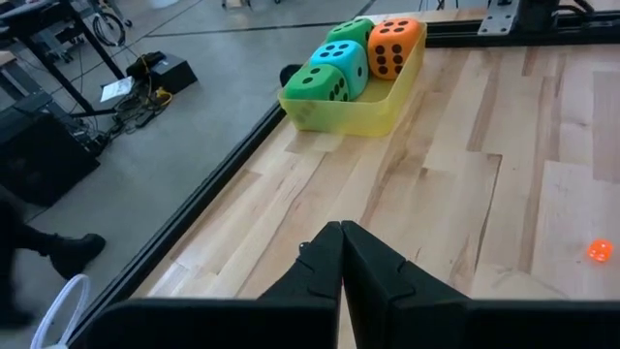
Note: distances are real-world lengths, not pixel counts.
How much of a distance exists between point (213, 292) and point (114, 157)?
2587 mm

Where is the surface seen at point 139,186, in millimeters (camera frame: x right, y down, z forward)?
(-1167, 63, 2110)

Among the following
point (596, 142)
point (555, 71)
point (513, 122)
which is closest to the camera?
point (596, 142)

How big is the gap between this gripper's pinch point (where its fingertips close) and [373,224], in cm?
27.0

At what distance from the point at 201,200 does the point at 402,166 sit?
0.291 metres

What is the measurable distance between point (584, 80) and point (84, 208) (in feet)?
8.410

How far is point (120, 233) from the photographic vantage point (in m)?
1.836

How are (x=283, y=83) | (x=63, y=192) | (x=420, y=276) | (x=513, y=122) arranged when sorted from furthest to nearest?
1. (x=63, y=192)
2. (x=283, y=83)
3. (x=513, y=122)
4. (x=420, y=276)

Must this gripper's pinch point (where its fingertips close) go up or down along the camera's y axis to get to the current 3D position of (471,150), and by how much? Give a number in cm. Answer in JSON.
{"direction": "up", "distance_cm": 5.4}

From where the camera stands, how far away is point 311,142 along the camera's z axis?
511 millimetres

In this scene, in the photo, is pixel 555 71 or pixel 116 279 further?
pixel 555 71

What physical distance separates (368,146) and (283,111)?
0.198 m

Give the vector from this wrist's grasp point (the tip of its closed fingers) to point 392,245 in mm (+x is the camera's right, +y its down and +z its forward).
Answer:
(78, 56, 234)

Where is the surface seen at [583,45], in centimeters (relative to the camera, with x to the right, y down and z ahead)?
(43.2, -21.1, 49.5)

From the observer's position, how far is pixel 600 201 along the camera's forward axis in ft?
1.032

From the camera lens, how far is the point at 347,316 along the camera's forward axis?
0.996 feet

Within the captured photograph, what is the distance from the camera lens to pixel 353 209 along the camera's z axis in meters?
0.393

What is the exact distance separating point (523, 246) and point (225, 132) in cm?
221.0

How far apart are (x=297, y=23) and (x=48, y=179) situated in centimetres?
276.2

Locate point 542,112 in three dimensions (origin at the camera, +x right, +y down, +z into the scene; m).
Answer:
(0.309, -0.087, 0.419)

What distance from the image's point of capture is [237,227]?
0.423 meters

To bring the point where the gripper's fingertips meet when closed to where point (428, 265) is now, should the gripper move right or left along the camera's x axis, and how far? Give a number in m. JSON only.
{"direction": "right", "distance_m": 0.107}

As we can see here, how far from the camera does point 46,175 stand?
83.79 inches

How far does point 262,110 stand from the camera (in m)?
2.394

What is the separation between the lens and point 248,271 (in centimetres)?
36.9

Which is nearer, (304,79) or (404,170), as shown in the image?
(404,170)

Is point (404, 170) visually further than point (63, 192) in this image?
No
